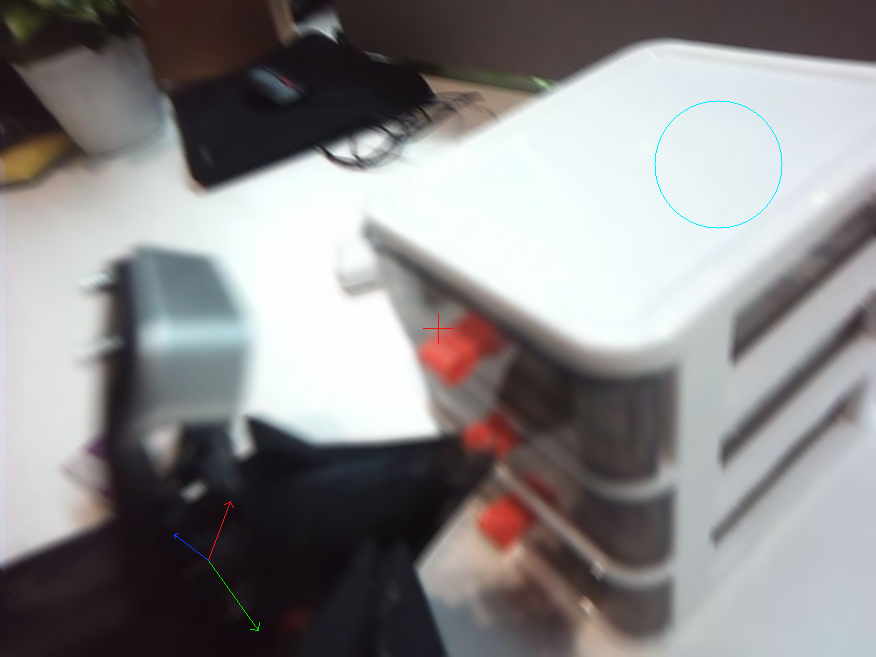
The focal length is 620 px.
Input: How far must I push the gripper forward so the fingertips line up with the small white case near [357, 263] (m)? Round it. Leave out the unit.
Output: 0.36
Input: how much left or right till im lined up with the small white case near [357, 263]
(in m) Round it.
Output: left 0.06
